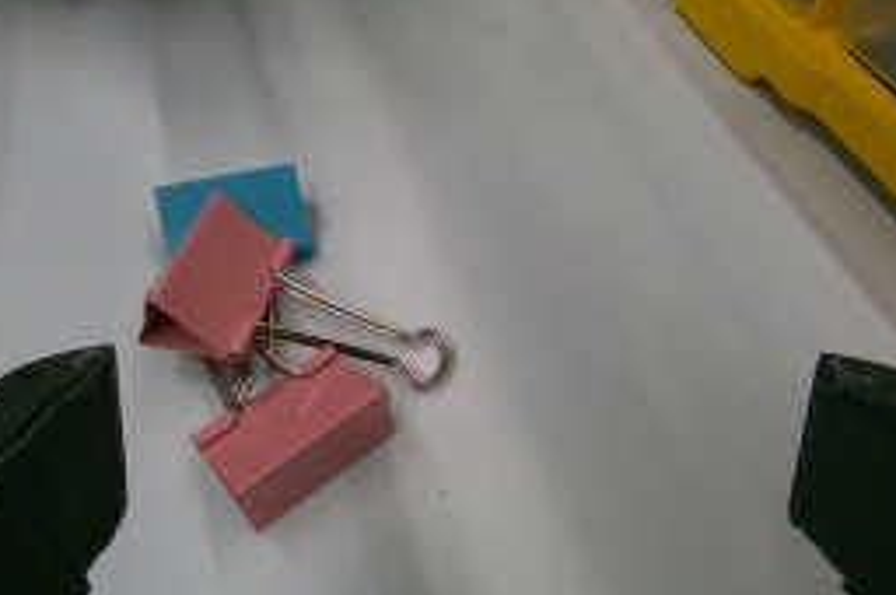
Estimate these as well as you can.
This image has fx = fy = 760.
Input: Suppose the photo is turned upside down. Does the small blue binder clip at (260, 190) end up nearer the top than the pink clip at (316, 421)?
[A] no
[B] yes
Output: A
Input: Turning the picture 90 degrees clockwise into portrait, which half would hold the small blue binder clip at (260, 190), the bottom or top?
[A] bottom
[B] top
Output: B
